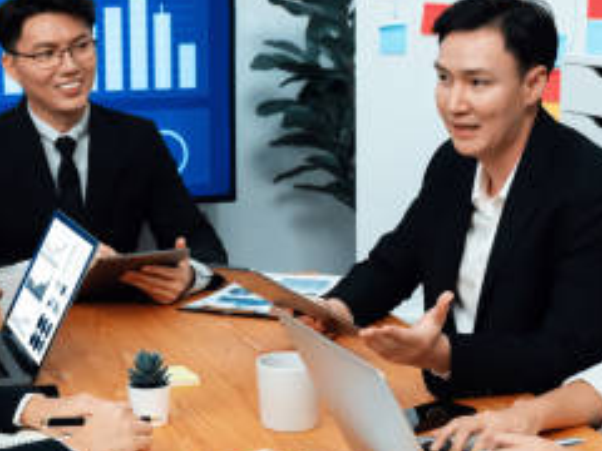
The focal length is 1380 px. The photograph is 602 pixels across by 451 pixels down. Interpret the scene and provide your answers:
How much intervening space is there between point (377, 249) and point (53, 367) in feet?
2.46

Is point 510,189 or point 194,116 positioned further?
point 194,116

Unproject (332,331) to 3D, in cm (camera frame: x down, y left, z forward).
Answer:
(18, -5, 235)

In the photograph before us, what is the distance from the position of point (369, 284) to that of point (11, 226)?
894 mm

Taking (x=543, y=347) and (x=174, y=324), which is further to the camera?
(x=174, y=324)

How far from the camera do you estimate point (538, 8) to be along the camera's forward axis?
2474 millimetres

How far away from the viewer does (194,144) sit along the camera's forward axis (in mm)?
4128

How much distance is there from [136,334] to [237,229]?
2143 millimetres

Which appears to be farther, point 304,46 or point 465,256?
point 304,46

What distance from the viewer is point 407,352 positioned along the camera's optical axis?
205 cm

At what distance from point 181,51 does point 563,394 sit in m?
2.39

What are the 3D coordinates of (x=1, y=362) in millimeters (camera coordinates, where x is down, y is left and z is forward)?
(227, 498, 2263)

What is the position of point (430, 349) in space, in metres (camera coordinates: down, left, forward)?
(0.18, -0.19, 2.04)

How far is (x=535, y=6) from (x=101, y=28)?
1809 mm

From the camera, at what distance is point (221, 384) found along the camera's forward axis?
2.11 meters

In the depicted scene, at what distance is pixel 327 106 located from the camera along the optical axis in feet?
14.3

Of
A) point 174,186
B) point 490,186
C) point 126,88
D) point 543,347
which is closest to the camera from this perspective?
point 543,347

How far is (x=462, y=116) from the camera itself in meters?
2.45

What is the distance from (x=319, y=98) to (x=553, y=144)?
203 cm

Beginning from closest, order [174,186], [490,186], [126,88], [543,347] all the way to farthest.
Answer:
[543,347], [490,186], [174,186], [126,88]

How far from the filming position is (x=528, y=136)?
8.04ft

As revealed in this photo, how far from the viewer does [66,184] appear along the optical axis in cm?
311

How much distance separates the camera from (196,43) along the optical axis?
409cm
